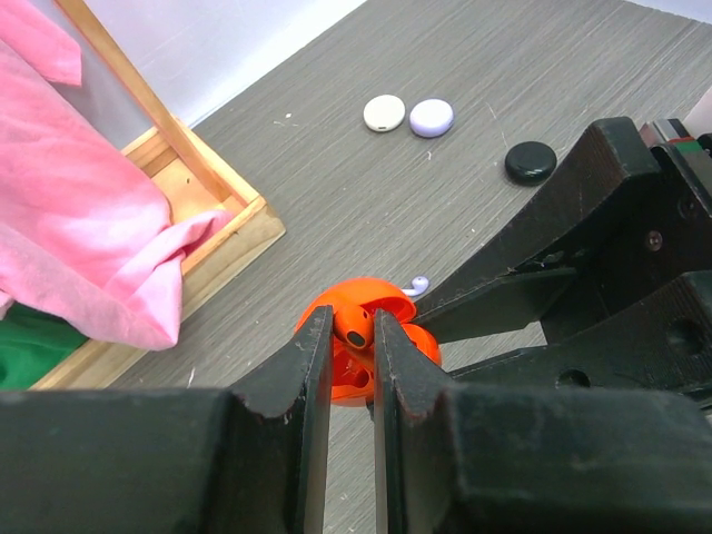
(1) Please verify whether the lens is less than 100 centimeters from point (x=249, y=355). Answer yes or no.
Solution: yes
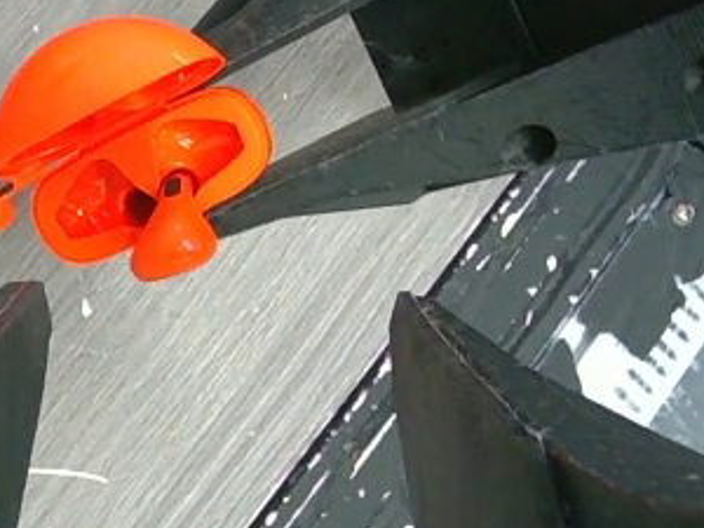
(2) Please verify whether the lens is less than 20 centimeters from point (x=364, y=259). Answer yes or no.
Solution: no
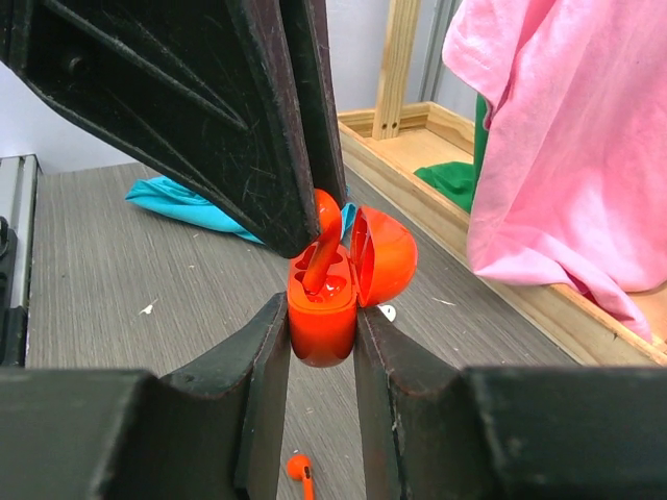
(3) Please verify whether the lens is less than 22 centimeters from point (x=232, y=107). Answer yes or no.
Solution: yes
